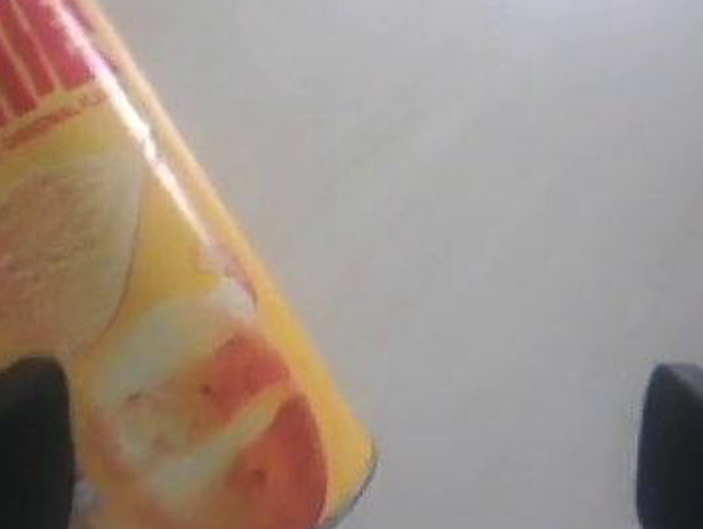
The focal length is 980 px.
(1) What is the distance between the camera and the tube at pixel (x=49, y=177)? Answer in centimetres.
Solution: Roughly 20.7 centimetres
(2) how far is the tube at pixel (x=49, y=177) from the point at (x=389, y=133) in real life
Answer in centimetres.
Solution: Roughly 14.6 centimetres
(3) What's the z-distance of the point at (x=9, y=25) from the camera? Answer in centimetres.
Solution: Roughly 20.6 centimetres
